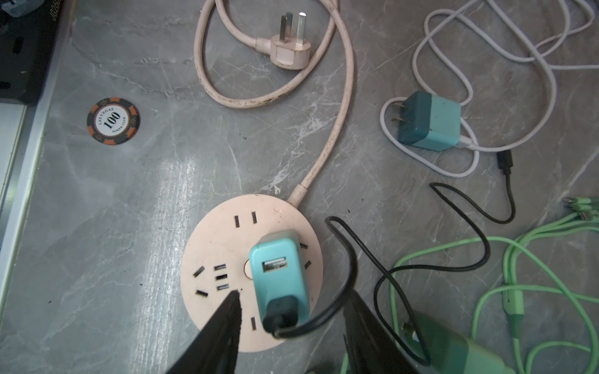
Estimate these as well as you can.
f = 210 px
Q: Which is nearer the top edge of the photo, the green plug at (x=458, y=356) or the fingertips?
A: the fingertips
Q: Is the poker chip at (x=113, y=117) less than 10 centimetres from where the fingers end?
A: no
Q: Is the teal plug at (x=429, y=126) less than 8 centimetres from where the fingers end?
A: no
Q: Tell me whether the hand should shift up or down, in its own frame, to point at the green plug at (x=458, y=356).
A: down
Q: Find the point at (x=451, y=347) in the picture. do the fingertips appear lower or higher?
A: higher
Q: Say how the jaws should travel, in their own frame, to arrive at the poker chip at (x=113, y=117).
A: left 15.5 centimetres; up 5.4 centimetres; forward 12.0 centimetres
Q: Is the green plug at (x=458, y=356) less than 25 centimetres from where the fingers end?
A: yes
